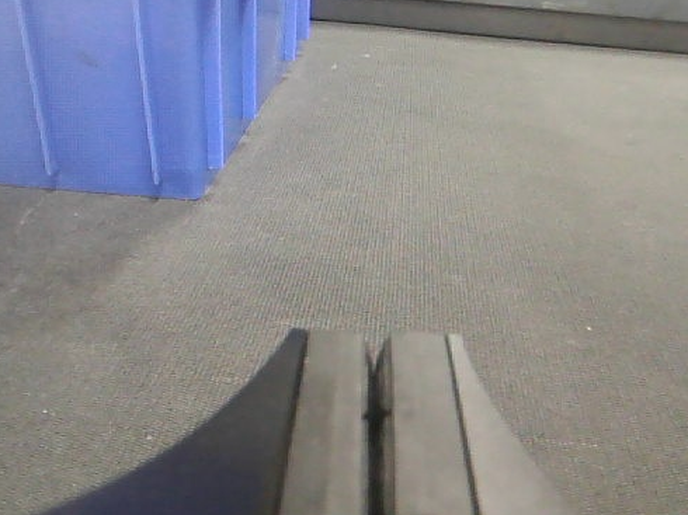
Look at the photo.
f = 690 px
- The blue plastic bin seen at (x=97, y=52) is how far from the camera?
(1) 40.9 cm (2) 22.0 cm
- 1
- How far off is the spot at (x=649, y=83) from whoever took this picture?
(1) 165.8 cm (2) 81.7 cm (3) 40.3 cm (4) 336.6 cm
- 2
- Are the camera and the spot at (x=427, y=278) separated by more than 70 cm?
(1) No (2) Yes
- 1
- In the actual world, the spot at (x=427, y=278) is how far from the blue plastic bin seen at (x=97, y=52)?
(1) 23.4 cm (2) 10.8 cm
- 1
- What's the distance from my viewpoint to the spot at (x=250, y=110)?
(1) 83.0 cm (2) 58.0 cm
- 2
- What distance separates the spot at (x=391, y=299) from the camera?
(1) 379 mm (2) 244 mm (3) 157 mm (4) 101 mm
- 1
